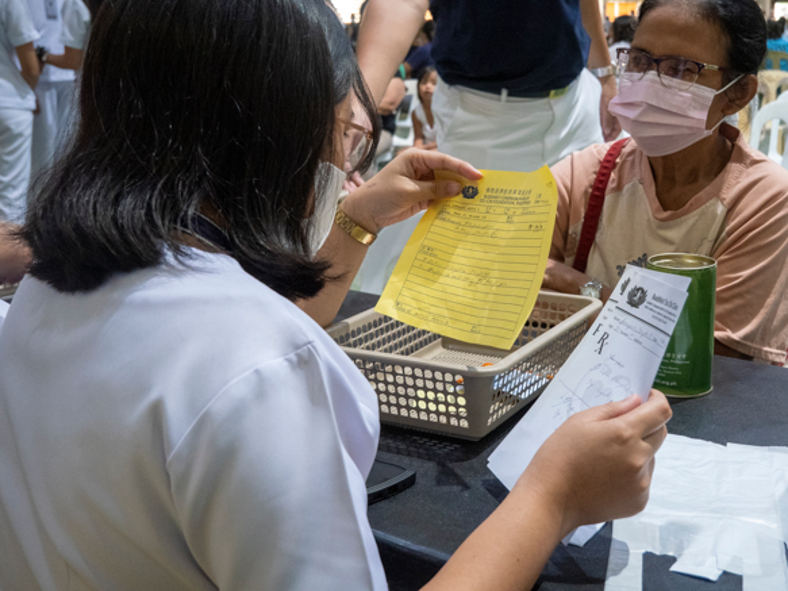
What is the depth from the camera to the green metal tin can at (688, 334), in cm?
98.2
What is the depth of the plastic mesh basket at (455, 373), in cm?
92.1
